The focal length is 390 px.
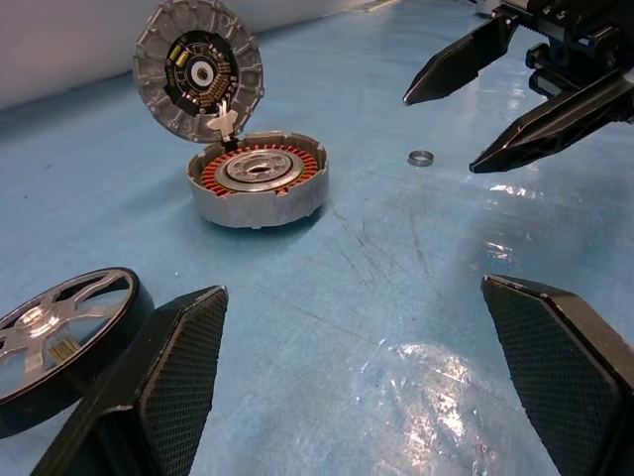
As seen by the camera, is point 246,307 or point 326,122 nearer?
point 246,307

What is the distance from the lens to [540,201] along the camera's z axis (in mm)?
259

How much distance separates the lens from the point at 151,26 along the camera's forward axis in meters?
0.223

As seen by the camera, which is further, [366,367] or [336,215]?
[336,215]

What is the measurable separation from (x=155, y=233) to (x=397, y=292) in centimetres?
16.2

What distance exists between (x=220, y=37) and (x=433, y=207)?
0.178 meters

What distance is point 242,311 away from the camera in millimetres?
199

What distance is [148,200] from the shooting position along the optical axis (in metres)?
0.290

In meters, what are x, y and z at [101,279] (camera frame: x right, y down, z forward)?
(-0.106, 0.016, 0.188)

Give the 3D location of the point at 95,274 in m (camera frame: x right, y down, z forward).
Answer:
(-0.111, 0.014, 0.192)

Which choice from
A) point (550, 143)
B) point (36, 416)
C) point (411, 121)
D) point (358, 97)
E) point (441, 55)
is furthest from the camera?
point (358, 97)

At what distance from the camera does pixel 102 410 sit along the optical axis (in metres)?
0.059

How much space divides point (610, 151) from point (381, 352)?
0.901 ft

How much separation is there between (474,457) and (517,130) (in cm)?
14.4

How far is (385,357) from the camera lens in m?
0.174

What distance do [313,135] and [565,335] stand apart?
316 millimetres

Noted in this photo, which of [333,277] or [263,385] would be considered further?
[333,277]

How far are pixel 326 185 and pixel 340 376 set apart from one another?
129mm

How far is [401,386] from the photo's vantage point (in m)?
0.162

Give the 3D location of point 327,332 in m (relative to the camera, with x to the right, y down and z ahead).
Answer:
(0.004, 0.041, 0.185)

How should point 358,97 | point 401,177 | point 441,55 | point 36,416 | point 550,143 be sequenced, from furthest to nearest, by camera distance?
point 358,97, point 401,177, point 441,55, point 550,143, point 36,416

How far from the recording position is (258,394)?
16.3cm

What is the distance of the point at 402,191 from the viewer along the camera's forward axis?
0.276 metres
